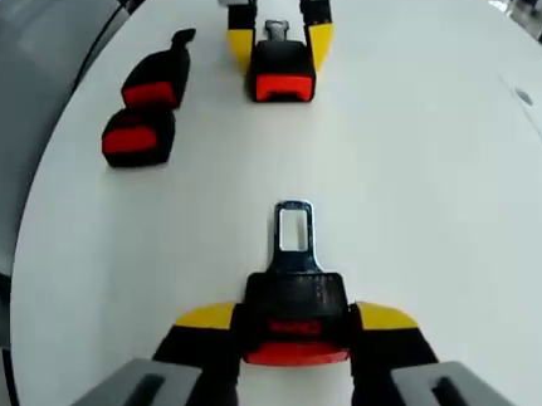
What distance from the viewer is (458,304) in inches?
5.20

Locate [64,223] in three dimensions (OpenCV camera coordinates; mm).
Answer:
(-158, 18, 159)

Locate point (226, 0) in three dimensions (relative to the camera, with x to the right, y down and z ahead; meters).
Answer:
(-0.038, -0.159, 0.165)

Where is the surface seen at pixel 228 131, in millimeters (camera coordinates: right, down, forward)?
(-33, -54, 195)

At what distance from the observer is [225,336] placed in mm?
82

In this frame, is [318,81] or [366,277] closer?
[366,277]

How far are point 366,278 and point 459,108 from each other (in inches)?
8.43

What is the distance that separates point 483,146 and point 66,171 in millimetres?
385

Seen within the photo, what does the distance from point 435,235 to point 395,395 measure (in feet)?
0.445

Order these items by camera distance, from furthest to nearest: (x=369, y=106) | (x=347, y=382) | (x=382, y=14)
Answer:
(x=382, y=14), (x=369, y=106), (x=347, y=382)

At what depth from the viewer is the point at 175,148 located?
0.188m

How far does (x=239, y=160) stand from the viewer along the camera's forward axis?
0.183 meters

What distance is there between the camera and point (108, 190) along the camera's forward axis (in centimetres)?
17.2

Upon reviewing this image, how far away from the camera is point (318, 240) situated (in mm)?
155

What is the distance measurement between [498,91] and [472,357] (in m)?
0.342

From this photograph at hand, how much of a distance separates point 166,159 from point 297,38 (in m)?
0.208

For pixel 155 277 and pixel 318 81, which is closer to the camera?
pixel 155 277

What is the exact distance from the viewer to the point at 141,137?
0.164m

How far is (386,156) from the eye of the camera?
0.184 meters

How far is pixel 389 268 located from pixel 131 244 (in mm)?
161

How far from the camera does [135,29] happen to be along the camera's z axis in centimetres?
29.8

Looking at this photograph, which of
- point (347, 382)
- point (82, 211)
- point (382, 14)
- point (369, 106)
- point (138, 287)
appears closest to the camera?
point (347, 382)

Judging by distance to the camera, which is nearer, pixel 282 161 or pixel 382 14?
pixel 282 161
